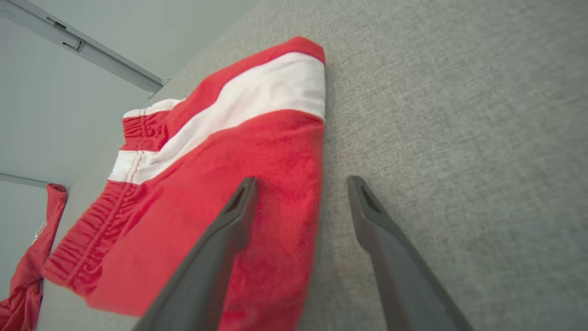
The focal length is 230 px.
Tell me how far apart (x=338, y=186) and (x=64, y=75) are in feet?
2.585

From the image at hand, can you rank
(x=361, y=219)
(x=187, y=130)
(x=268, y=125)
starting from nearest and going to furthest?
1. (x=361, y=219)
2. (x=268, y=125)
3. (x=187, y=130)

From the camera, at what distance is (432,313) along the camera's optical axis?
0.053 m

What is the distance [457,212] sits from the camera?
3.28 inches

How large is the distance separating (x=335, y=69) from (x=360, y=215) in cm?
9.0

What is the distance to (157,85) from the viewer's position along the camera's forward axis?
63.5 cm

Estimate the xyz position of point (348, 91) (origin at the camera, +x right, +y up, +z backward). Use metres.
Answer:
(0.030, 0.040, -0.123)

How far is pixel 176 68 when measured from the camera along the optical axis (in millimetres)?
595

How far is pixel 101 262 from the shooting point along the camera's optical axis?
114mm

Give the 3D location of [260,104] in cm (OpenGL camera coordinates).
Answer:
(-1.6, 2.9, -10.8)

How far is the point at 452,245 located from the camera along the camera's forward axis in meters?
0.082

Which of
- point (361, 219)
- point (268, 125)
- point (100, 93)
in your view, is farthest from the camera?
point (100, 93)

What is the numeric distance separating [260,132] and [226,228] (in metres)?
0.046

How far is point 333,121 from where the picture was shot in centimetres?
12.2

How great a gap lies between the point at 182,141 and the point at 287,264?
3.70 inches

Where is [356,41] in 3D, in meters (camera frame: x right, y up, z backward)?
(0.037, 0.073, -0.132)

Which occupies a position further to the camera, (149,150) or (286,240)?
(149,150)

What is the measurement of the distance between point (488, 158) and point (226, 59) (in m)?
0.214

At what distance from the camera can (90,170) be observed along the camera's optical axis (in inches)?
14.00

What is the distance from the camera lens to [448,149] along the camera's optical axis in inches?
3.56

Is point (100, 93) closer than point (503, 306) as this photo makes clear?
No

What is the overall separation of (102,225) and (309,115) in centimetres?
12.7

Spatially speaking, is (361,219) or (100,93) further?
(100,93)
